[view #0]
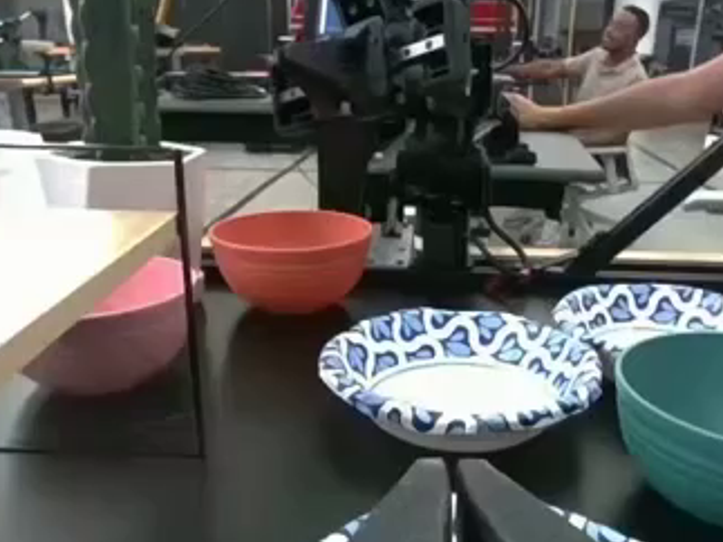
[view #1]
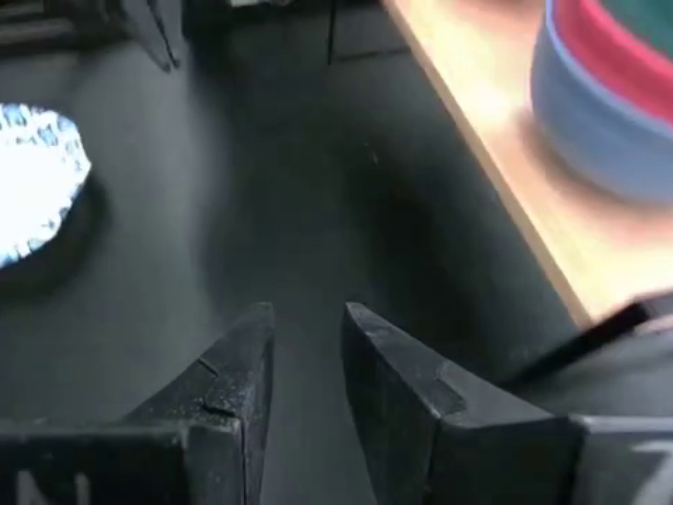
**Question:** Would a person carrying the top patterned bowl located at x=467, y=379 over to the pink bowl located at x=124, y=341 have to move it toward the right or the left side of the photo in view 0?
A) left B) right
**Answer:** A) left

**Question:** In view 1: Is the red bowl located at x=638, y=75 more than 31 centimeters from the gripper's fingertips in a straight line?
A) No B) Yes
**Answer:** A) No

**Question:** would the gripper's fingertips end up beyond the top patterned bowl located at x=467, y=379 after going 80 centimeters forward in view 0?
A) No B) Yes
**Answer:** B) Yes

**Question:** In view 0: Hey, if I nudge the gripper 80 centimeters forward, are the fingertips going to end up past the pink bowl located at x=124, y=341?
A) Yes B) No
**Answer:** A) Yes

